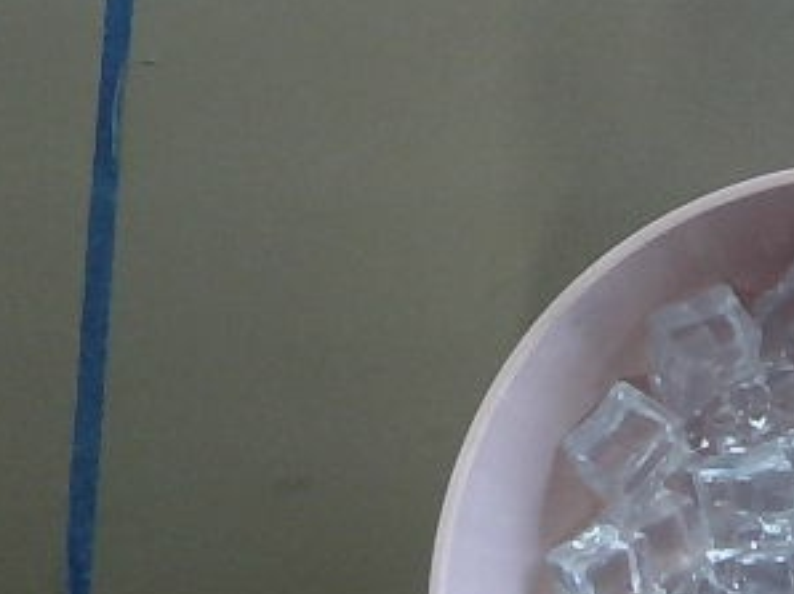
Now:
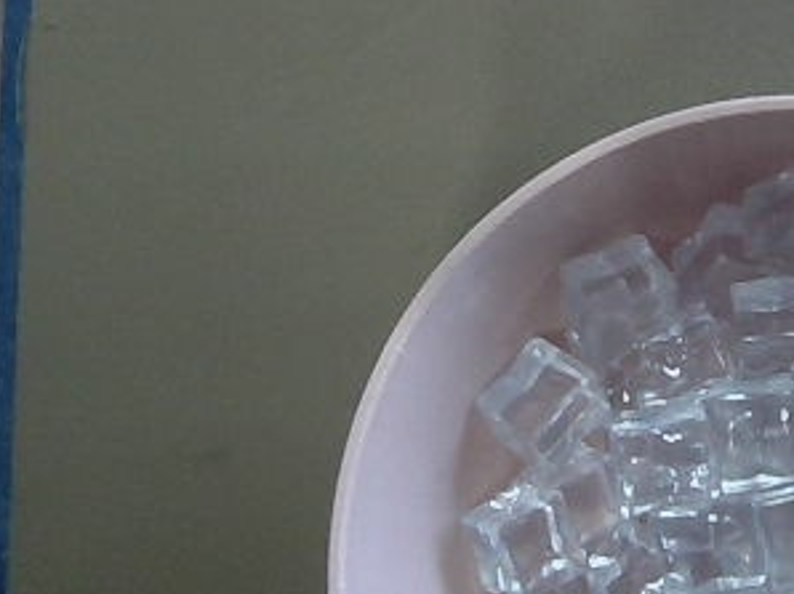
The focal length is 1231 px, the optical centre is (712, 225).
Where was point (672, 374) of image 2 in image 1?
[756, 423]
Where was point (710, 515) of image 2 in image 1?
[790, 561]
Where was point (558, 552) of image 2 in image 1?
[637, 592]
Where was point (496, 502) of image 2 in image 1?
[578, 541]
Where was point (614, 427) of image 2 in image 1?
[700, 473]
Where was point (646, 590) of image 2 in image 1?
out of view
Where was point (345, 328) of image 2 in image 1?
[425, 364]
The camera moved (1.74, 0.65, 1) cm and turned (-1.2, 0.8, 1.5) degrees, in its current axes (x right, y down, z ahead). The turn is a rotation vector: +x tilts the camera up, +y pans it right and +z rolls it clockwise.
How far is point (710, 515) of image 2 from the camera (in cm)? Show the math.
Same point in image 1: (790, 561)
Lens distortion: small
Corrected for the turn = (790, 561) rotated by (1.2, -0.8, -1.5) degrees = (781, 531)
Parallax in x = 781 - 710 = 71 px
Pixels from centre = 781 - 712 = 69 px
Depth = (focal length * move right - pixels from centre * move ahead) / parallax = (1231 * 1.74 - 69 * 1) / 71 = (2141.94 - 69) / 71 = 2072.94 / 71 = 29.2 cm
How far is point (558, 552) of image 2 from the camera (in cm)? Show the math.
Same point in image 1: (637, 592)
Lens distortion: small
Corrected for the turn = (637, 592) rotated by (1.2, -0.8, -1.5) degrees = (629, 566)
Parallax in x = 629 - 558 = 71 px
Pixels from centre = 629 - 712 = -83 px
Depth = (focal length * move right - pixels from centre * move ahead) / parallax = (1231 * 1.74 - (-83) * 1) / 71 = (2141.94 - (-83)) / 71 = 2224.94 / 71 = 31.3 cm
